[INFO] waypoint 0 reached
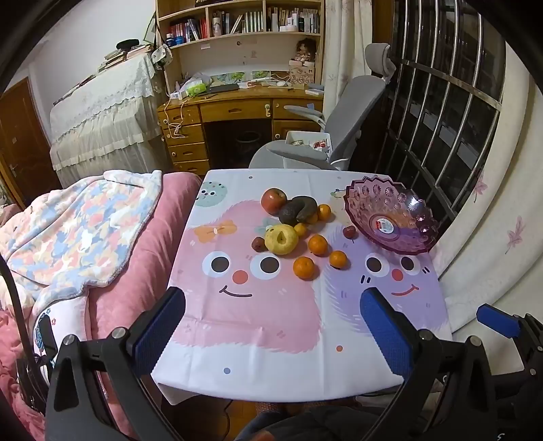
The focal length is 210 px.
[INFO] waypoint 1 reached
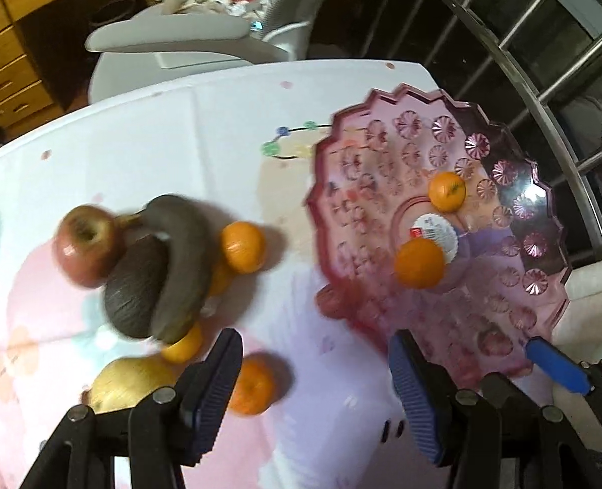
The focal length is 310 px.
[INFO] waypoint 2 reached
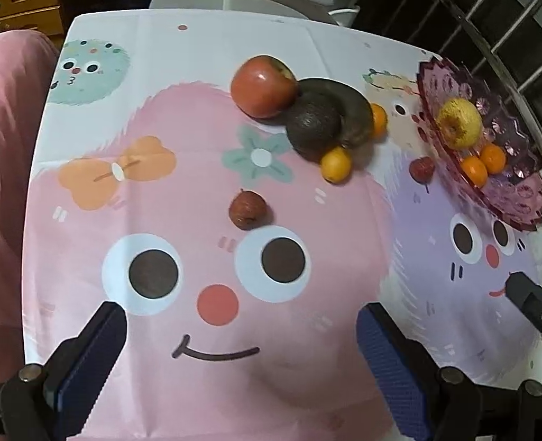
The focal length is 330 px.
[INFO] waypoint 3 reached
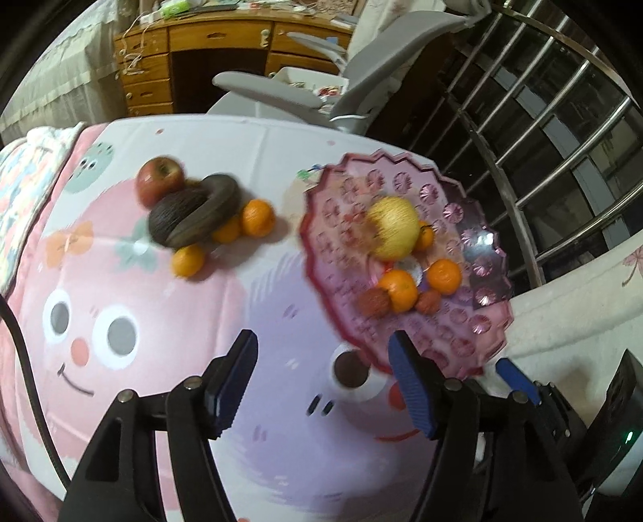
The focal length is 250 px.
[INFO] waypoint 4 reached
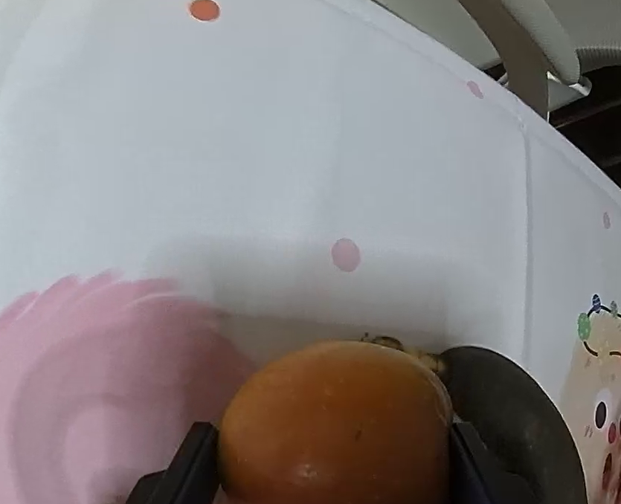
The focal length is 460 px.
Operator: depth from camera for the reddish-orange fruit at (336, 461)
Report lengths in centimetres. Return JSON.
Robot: {"result_cm": 8.3}
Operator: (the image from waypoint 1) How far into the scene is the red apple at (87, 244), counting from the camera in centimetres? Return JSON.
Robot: {"result_cm": 19.0}
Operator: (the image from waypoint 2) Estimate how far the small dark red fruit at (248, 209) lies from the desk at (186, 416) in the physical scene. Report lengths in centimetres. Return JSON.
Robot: {"result_cm": 17.7}
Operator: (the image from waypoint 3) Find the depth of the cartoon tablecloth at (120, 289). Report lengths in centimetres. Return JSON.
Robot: {"result_cm": 20.7}
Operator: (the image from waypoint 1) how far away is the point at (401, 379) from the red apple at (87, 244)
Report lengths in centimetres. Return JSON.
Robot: {"result_cm": 21.9}
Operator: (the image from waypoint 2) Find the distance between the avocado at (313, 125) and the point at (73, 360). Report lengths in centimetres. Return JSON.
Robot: {"result_cm": 26.8}
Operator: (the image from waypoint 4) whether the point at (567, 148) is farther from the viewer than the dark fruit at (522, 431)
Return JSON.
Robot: {"result": true}
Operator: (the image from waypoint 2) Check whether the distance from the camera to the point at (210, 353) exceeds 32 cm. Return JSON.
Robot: {"result": false}
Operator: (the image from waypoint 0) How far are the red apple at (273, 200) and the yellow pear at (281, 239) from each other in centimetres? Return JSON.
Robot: {"result_cm": 11.7}
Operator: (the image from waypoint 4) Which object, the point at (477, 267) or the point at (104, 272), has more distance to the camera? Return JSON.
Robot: {"result": "point at (477, 267)"}
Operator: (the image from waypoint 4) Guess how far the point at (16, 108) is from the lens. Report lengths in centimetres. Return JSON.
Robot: {"result_cm": 12.3}
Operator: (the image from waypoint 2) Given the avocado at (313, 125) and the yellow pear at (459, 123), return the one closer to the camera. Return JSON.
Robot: {"result": "avocado"}
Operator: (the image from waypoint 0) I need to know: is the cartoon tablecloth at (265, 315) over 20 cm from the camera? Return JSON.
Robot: {"result": true}
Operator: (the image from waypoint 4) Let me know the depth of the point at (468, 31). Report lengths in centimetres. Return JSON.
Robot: {"result_cm": 46.9}
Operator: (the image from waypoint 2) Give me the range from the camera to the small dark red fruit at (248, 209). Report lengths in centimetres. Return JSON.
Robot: {"result_cm": 27.0}
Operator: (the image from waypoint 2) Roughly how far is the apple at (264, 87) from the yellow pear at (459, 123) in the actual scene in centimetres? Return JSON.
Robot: {"result_cm": 26.0}
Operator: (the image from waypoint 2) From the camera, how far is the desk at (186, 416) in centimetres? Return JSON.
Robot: {"result_cm": 21.6}
